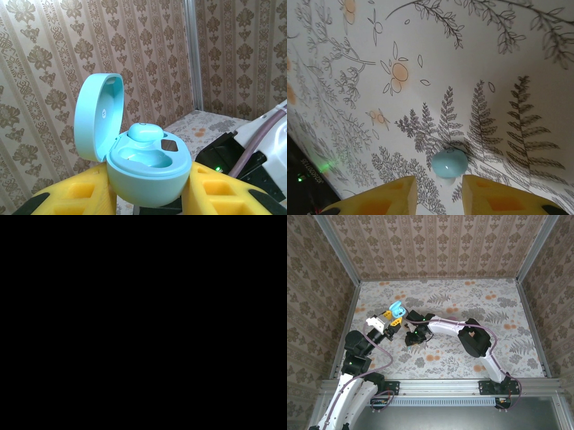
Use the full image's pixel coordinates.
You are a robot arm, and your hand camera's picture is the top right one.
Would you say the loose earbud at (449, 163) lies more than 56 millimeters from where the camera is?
Yes.
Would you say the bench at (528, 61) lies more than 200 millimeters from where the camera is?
No.
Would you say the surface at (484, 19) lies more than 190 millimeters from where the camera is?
No.
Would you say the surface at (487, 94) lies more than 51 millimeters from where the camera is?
Yes.
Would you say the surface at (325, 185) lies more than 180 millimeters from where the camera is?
Yes.
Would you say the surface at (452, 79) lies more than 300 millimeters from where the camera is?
No.
